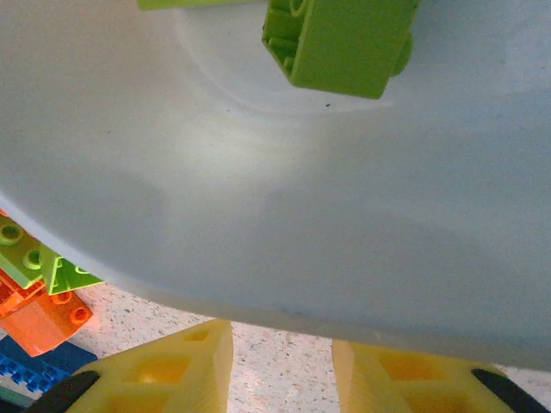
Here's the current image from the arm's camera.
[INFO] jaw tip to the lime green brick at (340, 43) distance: 7.3 cm
